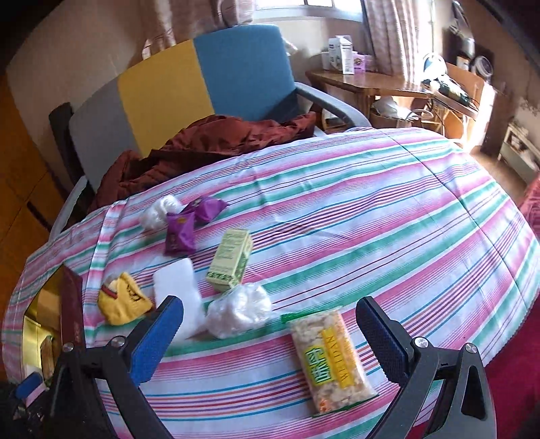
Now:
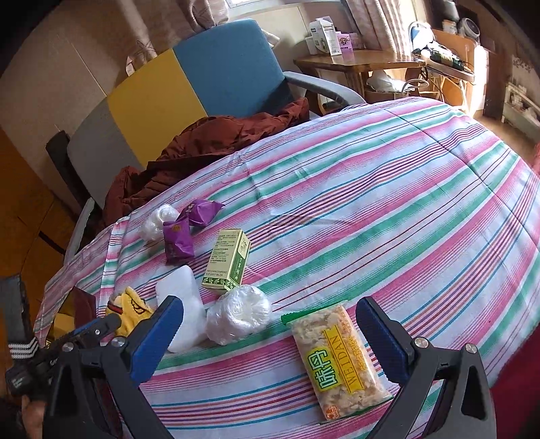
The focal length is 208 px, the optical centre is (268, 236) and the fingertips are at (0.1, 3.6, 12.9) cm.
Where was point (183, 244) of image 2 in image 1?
[186, 237]
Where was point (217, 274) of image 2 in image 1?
[222, 270]
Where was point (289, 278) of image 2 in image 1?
[289, 282]
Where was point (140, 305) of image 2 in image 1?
[136, 292]
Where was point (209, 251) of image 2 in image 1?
[212, 247]
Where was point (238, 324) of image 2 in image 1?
[241, 319]
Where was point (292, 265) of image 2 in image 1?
[292, 270]
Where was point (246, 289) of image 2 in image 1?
[251, 287]
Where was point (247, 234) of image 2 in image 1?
[251, 235]
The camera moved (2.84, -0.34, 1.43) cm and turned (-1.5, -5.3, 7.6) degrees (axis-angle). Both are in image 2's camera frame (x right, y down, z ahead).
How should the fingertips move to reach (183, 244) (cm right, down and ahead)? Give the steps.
Match in image 1: (186, 237)
Lens distortion: small
Without the rotation = (186, 237) rotated by (1.5, 5.3, -7.6) degrees = (208, 241)
Shift in x = 208 - 183 = 25 px
Pixels from centre = 208 - 268 = -60 px
Depth = (focal length * move right - pixels from centre * move ahead) / shift = (208 * 2.84 - (-60) * 1.43) / 25 = (590.72 - (-85.8)) / 25 = 676.52 / 25 = 27.1 cm
Right of the camera ≈ -11.7 cm
Down from the camera ≈ 1.1 cm
Offset = (right, down, depth) - fingertips = (-11.7, 1.1, 27.1) - (0.1, 3.6, 12.9) = (-11.8, -2.5, 14.2) cm
Between the fingers? no
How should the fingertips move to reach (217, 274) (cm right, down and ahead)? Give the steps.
Match in image 1: (222, 270)
Lens distortion: small
Without the rotation = (222, 270) rotated by (1.5, 5.3, -7.6) degrees = (246, 268)
Shift in x = 246 - 217 = 29 px
Pixels from centre = 246 - 268 = -22 px
Depth = (focal length * move right - pixels from centre * move ahead) / shift = (208 * 2.84 - (-22) * 1.43) / 29 = (590.72 - (-31.46)) / 29 = 622.18 / 29 = 21.5 cm
Right of the camera ≈ -5.5 cm
Down from the camera ≈ 4.0 cm
Offset = (right, down, depth) - fingertips = (-5.5, 4.0, 21.5) - (0.1, 3.6, 12.9) = (-5.6, 0.4, 8.6) cm
Between the fingers? no
